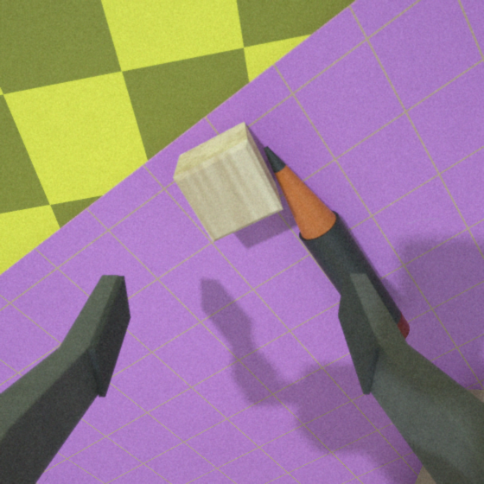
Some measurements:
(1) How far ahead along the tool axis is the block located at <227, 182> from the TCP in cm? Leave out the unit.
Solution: 2.2
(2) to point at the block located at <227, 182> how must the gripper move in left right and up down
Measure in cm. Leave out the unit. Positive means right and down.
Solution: [-0.2, -2.5]
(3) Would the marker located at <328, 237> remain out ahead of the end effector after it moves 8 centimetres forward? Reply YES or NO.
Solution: NO.
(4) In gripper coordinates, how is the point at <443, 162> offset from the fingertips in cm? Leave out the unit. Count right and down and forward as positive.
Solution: [7.5, -2.2, 4.9]
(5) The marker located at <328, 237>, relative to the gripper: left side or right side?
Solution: right
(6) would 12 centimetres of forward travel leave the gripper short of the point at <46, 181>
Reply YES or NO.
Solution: NO.
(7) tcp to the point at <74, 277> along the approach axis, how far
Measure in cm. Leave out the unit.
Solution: 4.5
